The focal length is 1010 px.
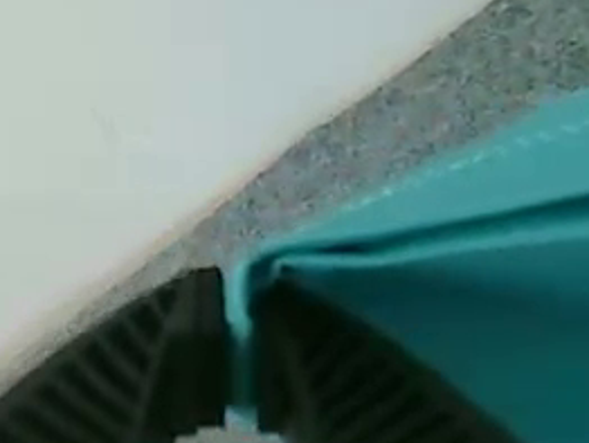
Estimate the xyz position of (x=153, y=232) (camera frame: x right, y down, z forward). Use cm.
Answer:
(-5.6, 0.4, 40.8)

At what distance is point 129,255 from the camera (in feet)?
1.364

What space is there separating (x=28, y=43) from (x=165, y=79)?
4.9cm

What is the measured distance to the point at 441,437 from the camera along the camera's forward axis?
0.100m

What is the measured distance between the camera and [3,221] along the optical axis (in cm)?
38.8

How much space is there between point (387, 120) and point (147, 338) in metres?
0.251

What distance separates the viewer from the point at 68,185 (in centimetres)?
38.1

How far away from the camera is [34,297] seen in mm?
426

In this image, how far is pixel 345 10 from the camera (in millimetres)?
342

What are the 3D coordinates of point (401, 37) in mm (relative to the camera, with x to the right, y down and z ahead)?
(38, -65, 354)

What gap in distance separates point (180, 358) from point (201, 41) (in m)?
0.236

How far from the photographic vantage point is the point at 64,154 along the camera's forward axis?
0.367 metres

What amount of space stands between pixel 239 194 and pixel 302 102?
1.87 inches

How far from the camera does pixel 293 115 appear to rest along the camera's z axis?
1.228ft

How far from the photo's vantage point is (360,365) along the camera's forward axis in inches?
4.46

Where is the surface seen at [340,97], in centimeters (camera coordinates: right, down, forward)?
(1.7, -4.6, 37.1)
